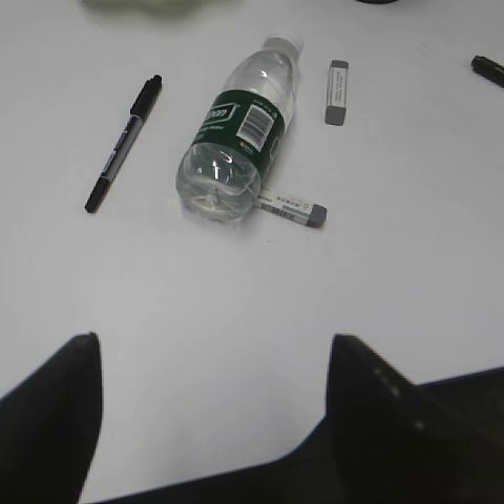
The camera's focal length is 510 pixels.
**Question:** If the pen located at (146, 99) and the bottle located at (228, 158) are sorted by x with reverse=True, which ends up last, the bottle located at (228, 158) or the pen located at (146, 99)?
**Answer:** the pen

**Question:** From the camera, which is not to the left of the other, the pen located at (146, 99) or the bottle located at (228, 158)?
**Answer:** the bottle

